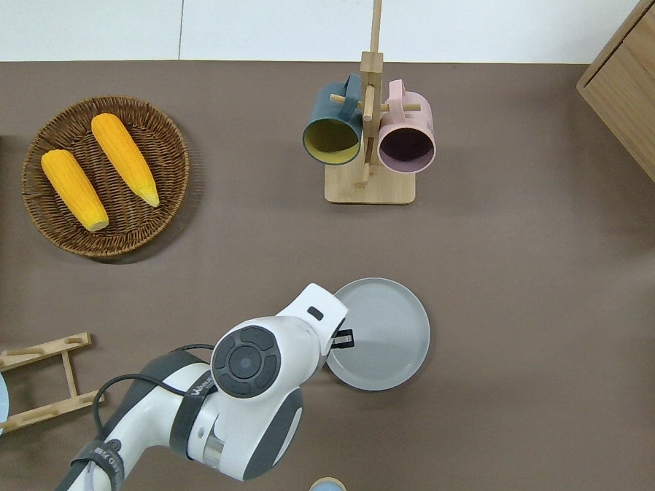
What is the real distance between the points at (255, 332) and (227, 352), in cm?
3.3
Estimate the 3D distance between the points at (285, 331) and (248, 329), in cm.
4.0
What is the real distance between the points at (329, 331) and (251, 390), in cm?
16.4
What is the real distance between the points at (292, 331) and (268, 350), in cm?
5.1
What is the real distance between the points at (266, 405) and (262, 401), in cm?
1.1
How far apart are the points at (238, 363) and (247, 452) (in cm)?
9.8
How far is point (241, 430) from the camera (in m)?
0.510
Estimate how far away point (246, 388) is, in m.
0.489
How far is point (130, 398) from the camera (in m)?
0.525
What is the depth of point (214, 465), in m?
0.528
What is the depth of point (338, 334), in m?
0.766
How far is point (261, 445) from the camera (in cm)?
52.2
